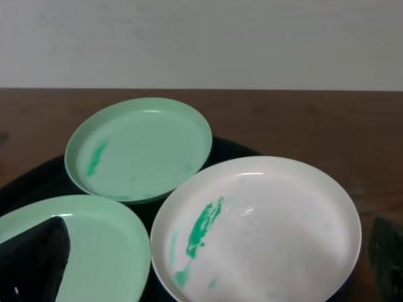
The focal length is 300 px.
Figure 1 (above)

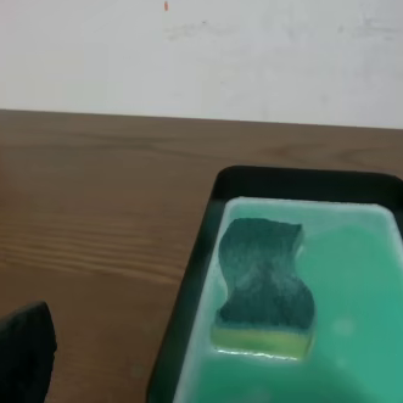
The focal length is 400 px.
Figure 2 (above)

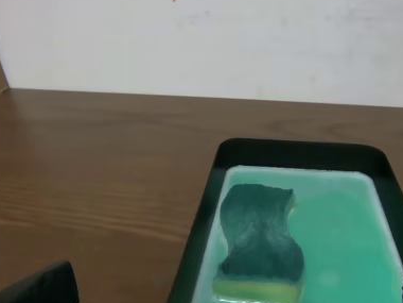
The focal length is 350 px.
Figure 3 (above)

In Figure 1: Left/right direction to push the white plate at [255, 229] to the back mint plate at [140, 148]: left.
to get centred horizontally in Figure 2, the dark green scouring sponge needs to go left.
